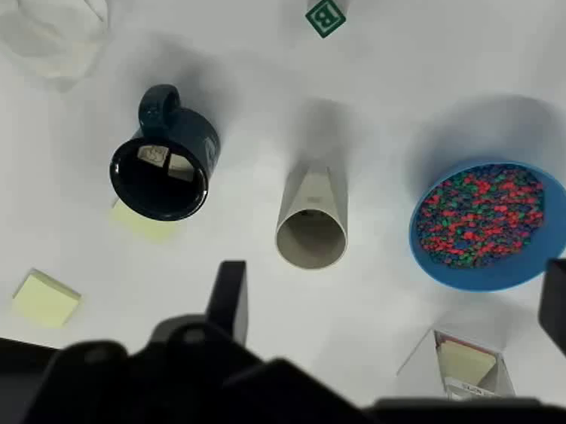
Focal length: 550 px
1. In the frame, is the small block at <46, 301> to the right or to the left of the blue bowl at <518, 267>?
1: right
2: left
2
2. Given a 6.8 inches finger opening, is the small block at <46, 301> narrow enough?
1: Yes
2: No
1
